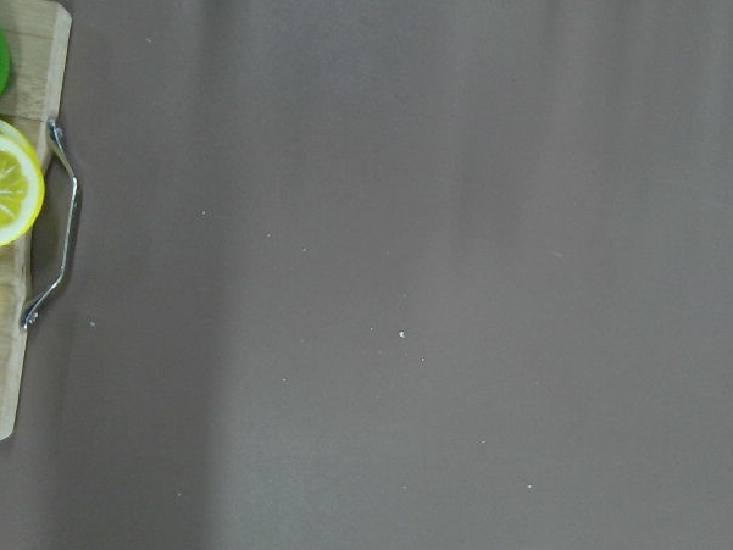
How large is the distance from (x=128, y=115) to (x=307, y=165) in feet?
0.346

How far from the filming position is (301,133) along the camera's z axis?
33.2 cm

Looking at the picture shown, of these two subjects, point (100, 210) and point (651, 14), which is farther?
point (651, 14)

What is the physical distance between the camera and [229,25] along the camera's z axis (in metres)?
0.327

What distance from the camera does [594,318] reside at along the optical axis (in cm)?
35.3

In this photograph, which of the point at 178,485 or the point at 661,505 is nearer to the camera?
the point at 178,485

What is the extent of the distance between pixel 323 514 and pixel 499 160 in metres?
0.238

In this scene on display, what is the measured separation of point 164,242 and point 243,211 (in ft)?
0.159

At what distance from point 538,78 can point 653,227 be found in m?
0.118

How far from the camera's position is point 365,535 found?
1.110 feet

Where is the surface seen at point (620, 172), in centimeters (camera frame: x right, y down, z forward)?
(15.8, -6.4, 35.3)

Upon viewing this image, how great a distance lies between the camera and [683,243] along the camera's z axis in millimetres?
359

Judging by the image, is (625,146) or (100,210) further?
(625,146)

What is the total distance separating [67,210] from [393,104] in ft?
0.648

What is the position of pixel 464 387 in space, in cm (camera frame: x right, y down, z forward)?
(5.9, 6.8, 34.4)

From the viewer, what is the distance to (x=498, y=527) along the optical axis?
34.7cm

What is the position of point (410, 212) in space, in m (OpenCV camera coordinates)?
(0.026, -0.037, 0.340)

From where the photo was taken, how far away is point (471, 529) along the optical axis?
1.134ft

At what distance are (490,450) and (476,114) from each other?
0.206 metres

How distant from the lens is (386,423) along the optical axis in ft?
1.113

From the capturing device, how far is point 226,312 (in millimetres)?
328
